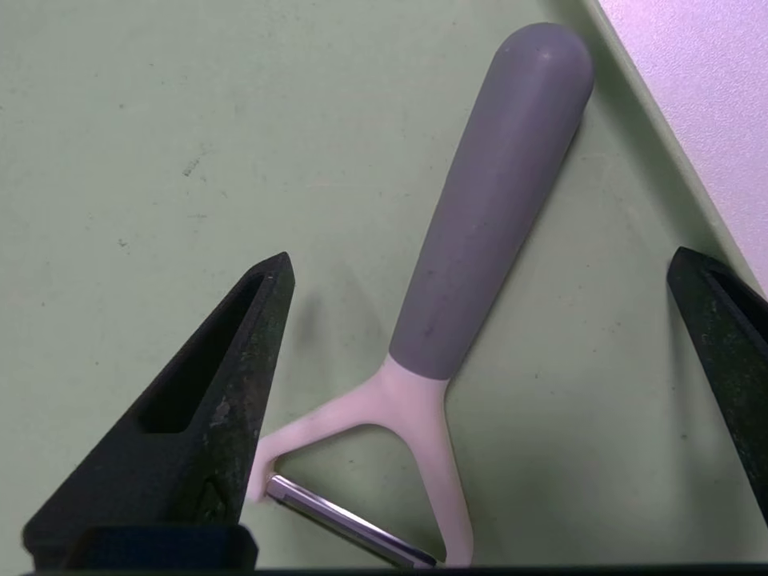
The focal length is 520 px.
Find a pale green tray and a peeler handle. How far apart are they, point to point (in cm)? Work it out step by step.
Pale green tray: pixel (194, 110), depth ≈ 15.8 cm
Peeler handle: pixel (539, 78), depth ≈ 11.0 cm
Offset across the image ≈ 9.7 cm
Depth offset = 15.8 − 11.0 = 4.8 cm
Distance = √(offset across the image² + depth offset²) = √(9.7² + 4.8²) = 10.8 cm
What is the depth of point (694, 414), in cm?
13.7
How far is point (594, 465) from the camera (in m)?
0.143
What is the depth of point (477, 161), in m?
0.118
